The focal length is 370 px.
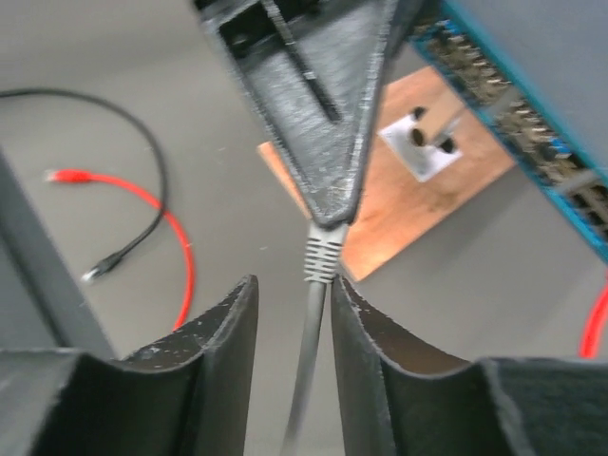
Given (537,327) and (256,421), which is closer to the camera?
(256,421)

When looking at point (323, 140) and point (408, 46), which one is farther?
point (408, 46)

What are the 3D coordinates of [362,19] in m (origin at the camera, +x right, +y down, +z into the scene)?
(0.021, -0.076, 0.133)

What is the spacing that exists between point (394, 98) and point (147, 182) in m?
0.395

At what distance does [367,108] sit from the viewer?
0.131m

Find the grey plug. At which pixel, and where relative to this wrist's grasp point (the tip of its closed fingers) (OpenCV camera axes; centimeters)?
(322,255), offset (1.1, -1.1, -1.1)

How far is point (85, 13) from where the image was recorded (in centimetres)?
53.0

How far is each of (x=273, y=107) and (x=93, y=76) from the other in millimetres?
476

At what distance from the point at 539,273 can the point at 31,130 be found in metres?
0.709

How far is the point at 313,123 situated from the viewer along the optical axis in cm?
13.5

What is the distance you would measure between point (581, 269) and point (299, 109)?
2.017ft

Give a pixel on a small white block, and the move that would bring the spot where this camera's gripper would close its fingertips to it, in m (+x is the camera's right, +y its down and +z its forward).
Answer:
[425, 142], offset (0.165, -0.138, 0.346)

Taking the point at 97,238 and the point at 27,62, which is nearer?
the point at 97,238

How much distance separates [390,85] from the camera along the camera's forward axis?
60.1 centimetres

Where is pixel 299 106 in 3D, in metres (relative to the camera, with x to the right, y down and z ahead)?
(-0.002, -0.046, 0.136)

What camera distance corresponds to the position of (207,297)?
42.3cm

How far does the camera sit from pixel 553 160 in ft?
0.729

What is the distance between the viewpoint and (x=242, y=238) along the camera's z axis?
45.8cm

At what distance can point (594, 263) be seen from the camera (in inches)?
22.64
